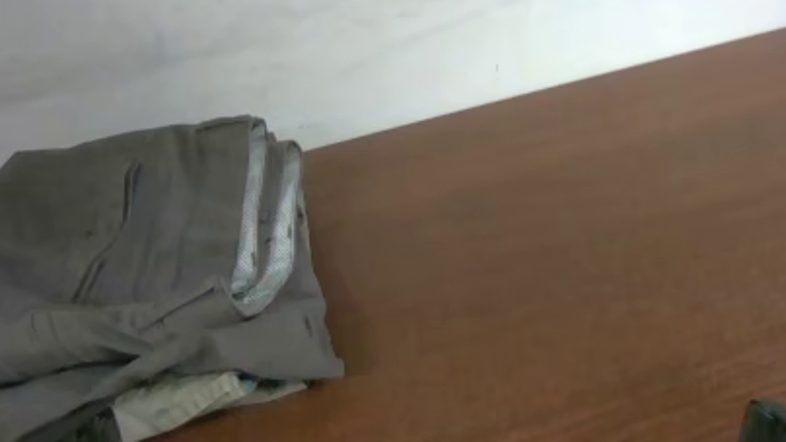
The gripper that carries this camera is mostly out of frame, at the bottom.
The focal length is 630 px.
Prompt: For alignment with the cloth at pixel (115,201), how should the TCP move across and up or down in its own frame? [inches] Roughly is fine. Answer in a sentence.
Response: Aligning the claw with the cloth at pixel (115,201) in the gripper's own frame takes 9 inches to the left and 5 inches down.

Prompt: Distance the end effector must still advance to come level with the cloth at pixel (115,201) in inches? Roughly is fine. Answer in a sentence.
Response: Along the gripper's pointing direction, the cloth at pixel (115,201) lies ahead of the fingertips by 13 inches.

